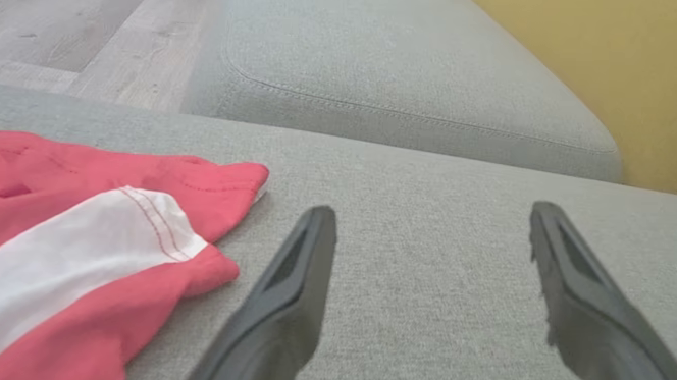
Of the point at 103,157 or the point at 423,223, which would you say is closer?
the point at 103,157

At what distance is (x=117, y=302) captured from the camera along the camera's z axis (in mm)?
182

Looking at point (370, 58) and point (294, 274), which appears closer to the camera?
point (294, 274)

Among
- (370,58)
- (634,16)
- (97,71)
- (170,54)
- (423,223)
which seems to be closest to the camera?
(423,223)

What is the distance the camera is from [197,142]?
0.336 metres

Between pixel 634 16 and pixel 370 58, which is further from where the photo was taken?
pixel 634 16

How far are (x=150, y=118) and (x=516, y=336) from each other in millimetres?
271

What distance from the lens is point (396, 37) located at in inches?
25.75

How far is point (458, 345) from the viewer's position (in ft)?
0.713

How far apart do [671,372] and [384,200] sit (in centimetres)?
25.1

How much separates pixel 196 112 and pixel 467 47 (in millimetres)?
381

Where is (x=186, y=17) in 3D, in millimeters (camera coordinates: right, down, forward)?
(-445, -514, 1565)

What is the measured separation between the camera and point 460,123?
56.1 centimetres

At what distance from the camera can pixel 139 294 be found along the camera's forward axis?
18.7 cm

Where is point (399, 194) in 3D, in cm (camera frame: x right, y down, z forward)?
(4.0, 0.3, 32.1)

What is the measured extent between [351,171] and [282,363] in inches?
10.26

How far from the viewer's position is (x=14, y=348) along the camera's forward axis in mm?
163

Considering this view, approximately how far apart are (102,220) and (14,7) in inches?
55.46

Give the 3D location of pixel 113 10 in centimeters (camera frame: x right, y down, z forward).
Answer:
(-60.7, -49.3, 146.7)

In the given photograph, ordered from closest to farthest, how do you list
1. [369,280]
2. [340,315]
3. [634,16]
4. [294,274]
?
[294,274], [340,315], [369,280], [634,16]

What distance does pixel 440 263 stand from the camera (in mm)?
264

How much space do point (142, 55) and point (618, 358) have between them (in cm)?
136.6

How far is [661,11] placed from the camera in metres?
0.650
